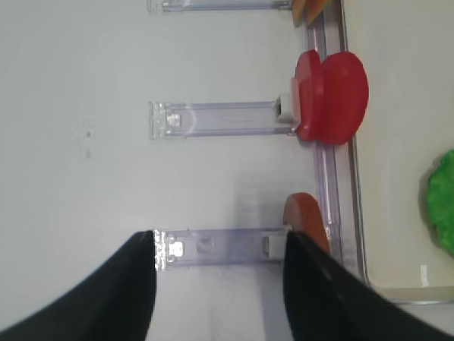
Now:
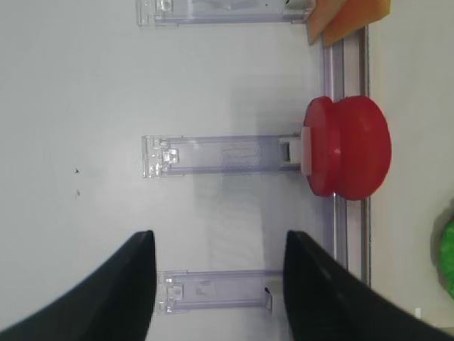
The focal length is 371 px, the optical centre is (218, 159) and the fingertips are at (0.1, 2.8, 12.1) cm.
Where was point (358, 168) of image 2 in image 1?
[340, 106]
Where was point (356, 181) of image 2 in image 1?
[338, 122]
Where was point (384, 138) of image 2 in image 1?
[361, 80]
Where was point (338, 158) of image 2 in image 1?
[322, 98]
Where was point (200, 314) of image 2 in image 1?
[200, 270]
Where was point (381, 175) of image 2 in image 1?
[361, 113]
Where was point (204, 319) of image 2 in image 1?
[204, 276]
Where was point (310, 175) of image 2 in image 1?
[299, 125]
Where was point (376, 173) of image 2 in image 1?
[356, 112]
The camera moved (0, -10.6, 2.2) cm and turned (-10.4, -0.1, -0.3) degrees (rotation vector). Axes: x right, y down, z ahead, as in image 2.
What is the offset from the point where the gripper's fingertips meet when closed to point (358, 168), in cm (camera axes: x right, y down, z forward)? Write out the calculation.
Match in image 1: (340, 106)
Lens distortion: small
Without the rotation = (340, 106) rotated by (10.4, 0.1, 0.3) degrees = (347, 35)
Disparity in y = 35 - 168 = -133 px
Pixels from centre = 35 - 159 = -124 px
Depth = (focal length · move down - pixels from centre · move ahead) / disparity = (371 · (-10.6) - (-124) · 2.2) / (-133) = (-3932.6 - (-272.8)) / (-133) = -3659.8 / (-133) = 27.5 cm
Right of the camera = (x - centre x) · depth / focal length = (358 - 218) · 27.5 / 371 = 10.4 cm
Down from the camera = (y - centre y) · depth / focal length = (168 - 159) · 27.5 / 371 = 0.7 cm
Offset = (right, down, depth) - fingertips = (10.4, 0.7, 27.5) - (0.1, 2.8, 12.1) = (10.3, -2.1, 15.4) cm
If I closed now, would that point be between the fingertips? no
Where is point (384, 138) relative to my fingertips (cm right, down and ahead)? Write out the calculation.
Match in image 1: (361, 80)
Lens distortion: small
Without the rotation = (361, 80) rotated by (10.4, 0.1, 0.3) degrees = (371, 7)
Disparity in y = 7 - 138 = -131 px
Pixels from centre = 7 - 159 = -152 px
Depth = (focal length · move down - pixels from centre · move ahead) / disparity = (371 · (-10.6) - (-152) · 2.2) / (-131) = (-3932.6 - (-334.4)) / (-131) = -3598.2 / (-131) = 27.5 cm
Right of the camera = (x - centre x) · depth / focal length = (384 - 218) · 27.5 / 371 = 12.3 cm
Down from the camera = (y - centre y) · depth / focal length = (138 - 159) · 27.5 / 371 = -1.6 cm
Offset = (right, down, depth) - fingertips = (12.3, -1.6, 27.5) - (0.1, 2.8, 12.1) = (12.2, -4.4, 15.4) cm
If I closed now, would that point be between the fingertips? no
